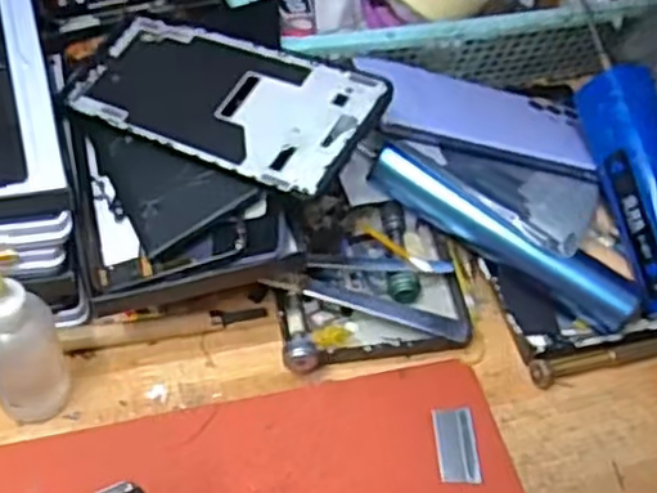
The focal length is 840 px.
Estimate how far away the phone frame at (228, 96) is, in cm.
41.6
